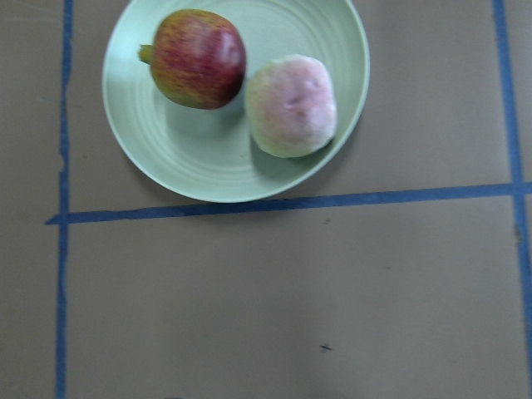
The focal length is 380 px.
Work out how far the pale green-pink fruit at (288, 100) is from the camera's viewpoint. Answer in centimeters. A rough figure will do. around 28 centimeters
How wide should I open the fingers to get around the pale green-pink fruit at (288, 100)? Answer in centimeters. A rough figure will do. around 7 centimeters
